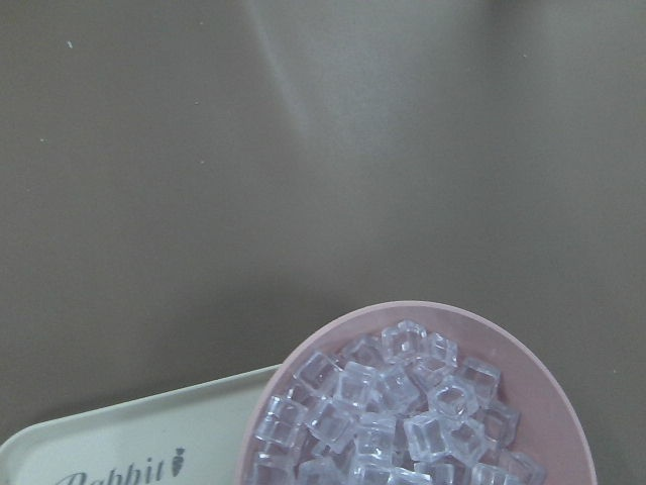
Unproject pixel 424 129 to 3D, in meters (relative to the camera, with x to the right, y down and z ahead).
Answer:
(0.095, -0.109, 0.442)

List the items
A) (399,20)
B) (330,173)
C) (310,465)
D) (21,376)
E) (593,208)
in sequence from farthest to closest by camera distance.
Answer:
1. (399,20)
2. (593,208)
3. (330,173)
4. (21,376)
5. (310,465)

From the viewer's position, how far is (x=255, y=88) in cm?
42.3

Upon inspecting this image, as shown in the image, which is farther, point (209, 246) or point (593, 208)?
point (593, 208)

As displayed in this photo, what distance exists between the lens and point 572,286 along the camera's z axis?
16.43 inches

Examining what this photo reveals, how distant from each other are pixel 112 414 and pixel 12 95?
0.267 meters

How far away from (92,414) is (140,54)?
29.8 cm

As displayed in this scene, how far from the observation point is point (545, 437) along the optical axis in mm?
291

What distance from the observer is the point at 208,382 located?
33.0 cm

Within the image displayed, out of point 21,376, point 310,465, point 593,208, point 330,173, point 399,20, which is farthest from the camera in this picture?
point 399,20

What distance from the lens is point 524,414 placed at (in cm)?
30.3

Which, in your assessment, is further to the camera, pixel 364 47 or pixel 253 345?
pixel 364 47

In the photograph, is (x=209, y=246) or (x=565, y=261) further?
(x=565, y=261)

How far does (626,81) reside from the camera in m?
0.514

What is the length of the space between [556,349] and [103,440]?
0.354 m

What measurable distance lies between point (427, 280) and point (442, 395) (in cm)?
11.7

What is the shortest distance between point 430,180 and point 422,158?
0.023 metres

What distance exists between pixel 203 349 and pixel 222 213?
108 mm

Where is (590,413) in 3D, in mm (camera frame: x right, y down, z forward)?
(218, 137, 381)

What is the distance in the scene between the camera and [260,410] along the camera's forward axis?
0.258 m

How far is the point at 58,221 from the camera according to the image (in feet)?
1.154

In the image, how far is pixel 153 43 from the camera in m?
0.418

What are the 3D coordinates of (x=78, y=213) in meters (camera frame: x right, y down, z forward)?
(-0.186, -0.024, 0.357)
